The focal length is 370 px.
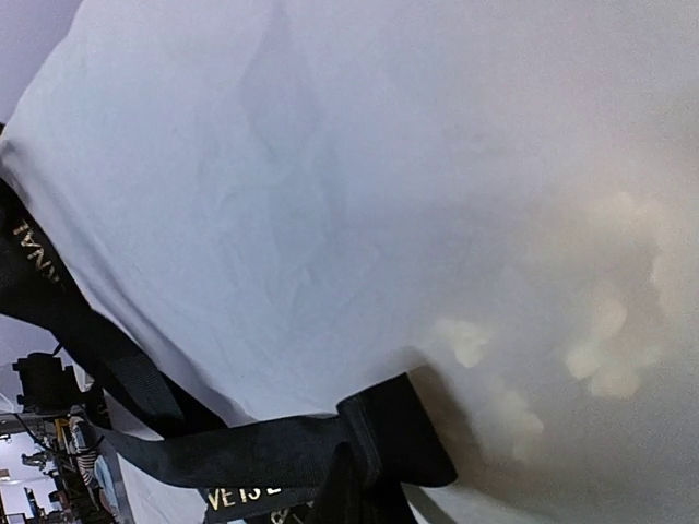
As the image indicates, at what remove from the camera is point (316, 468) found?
10.0cm

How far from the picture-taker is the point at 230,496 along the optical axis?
0.374 ft

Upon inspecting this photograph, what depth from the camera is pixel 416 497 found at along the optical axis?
94 mm

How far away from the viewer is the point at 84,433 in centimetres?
59.0

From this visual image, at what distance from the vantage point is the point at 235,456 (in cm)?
11.7

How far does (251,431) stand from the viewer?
11.5cm

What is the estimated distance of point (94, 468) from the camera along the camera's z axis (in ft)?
1.902
